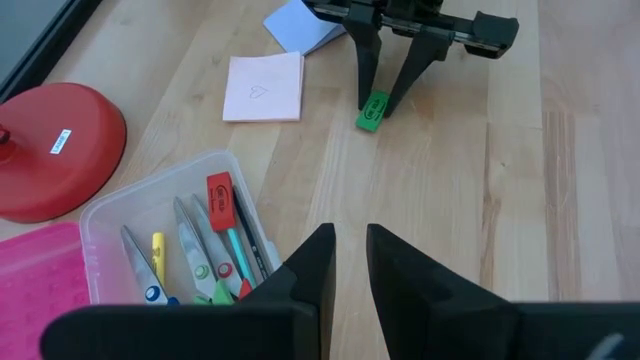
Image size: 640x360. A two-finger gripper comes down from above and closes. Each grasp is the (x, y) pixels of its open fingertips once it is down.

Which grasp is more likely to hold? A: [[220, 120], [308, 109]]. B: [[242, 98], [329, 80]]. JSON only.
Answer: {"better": "A", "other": "finger_hits_object"}

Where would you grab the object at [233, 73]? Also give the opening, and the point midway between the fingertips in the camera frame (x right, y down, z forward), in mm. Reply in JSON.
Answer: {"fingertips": [[223, 94], [309, 88]], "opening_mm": 90, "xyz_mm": [-58, -94, 331]}

